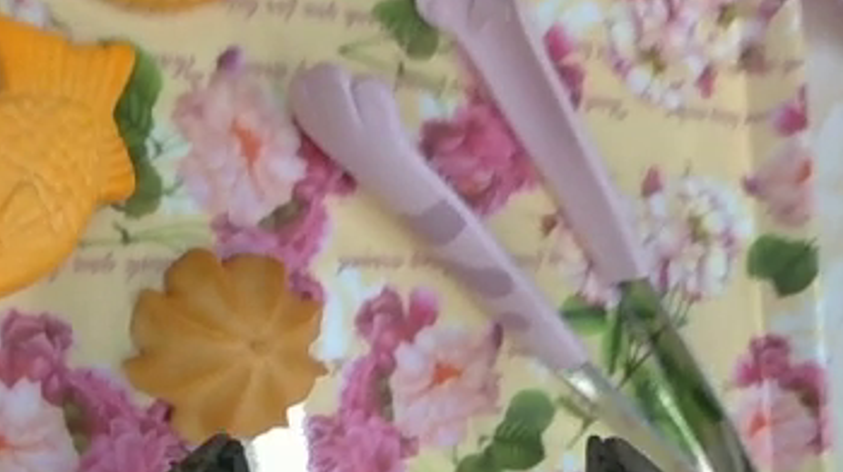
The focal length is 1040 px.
1. Which direction word would guide someone correctly about where the orange fish is relative to the flower cookie, left or right?
left
2. Which way, right or left in the camera view, would the orange fish need to slide to close the horizontal gap with the flower cookie?
right
